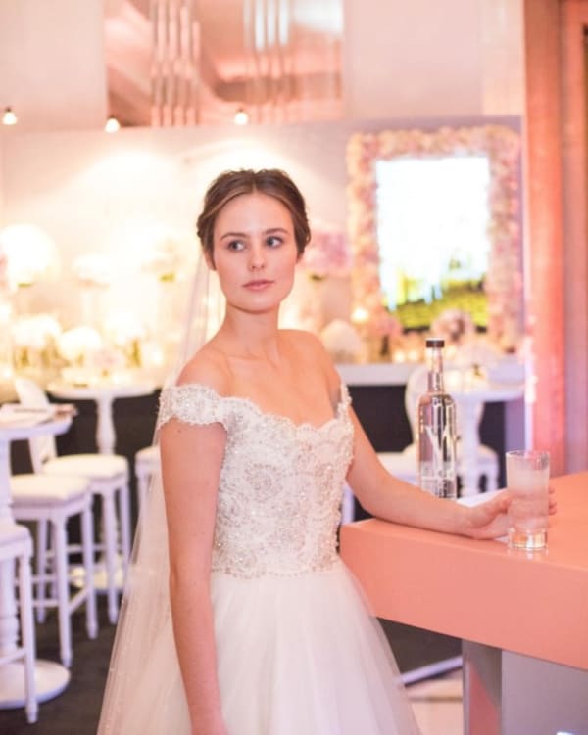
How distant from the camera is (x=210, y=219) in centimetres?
178

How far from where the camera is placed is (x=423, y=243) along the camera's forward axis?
5.61 m

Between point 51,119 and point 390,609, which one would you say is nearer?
point 390,609

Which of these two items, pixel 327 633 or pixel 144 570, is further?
pixel 144 570

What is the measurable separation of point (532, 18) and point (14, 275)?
122 inches

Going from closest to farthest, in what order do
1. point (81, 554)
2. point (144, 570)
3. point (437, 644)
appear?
point (144, 570)
point (437, 644)
point (81, 554)

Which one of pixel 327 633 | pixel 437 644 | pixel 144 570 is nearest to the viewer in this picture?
pixel 327 633

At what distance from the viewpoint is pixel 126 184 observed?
5.88 meters

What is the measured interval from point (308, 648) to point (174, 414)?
425 millimetres

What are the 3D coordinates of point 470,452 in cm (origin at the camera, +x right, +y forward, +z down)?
(77, 477, 37)

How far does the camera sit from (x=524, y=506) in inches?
65.9

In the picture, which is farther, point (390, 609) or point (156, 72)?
point (156, 72)

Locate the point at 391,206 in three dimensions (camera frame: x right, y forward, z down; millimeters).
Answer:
(497, 5625, -820)

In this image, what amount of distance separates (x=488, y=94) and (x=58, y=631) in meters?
3.55

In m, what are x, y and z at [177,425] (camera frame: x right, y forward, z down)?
(-0.17, 1.64, 0.09)

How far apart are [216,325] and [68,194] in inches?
139

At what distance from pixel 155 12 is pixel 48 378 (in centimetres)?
211

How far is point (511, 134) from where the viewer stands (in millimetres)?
5539

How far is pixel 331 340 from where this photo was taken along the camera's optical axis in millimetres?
5547

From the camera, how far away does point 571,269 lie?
611 cm

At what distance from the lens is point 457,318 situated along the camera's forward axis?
553 cm

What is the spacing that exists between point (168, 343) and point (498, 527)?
4.19 meters

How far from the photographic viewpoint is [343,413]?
192 cm
